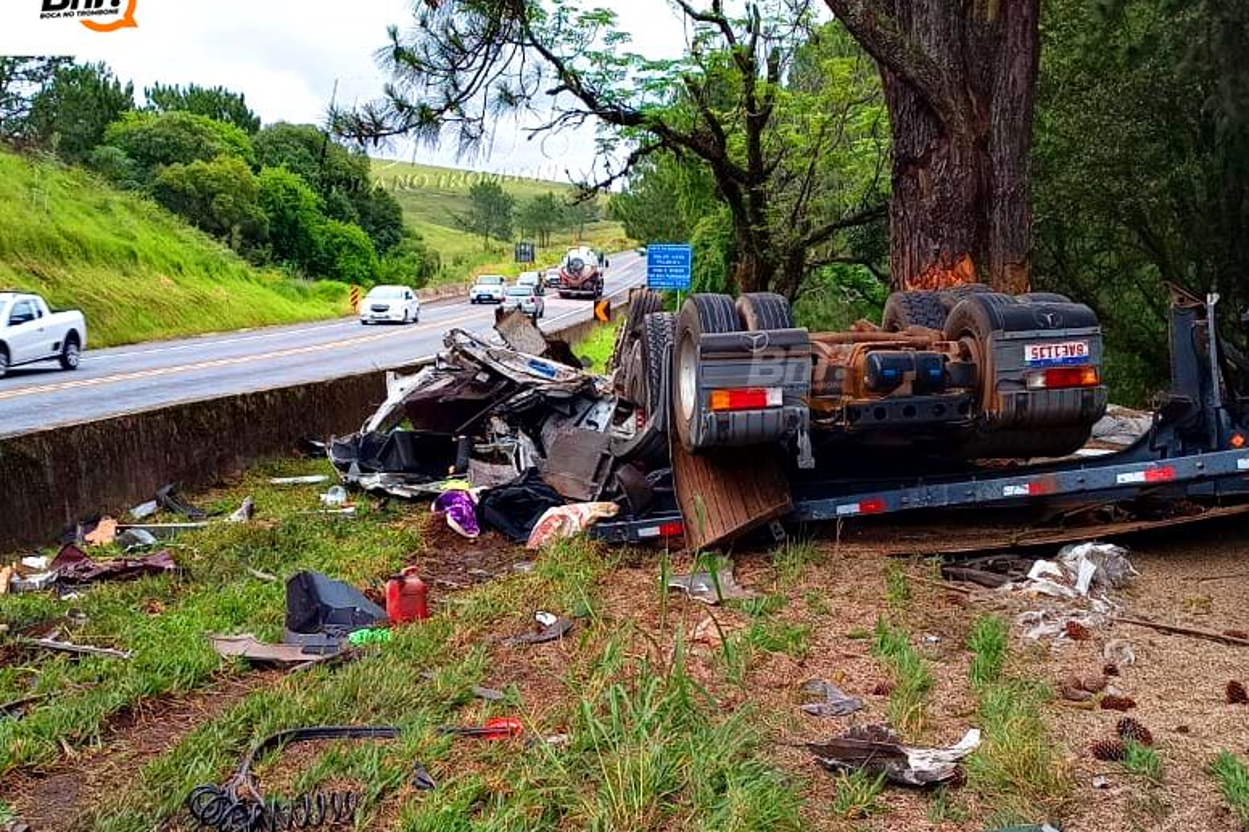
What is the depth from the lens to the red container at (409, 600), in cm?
598.4
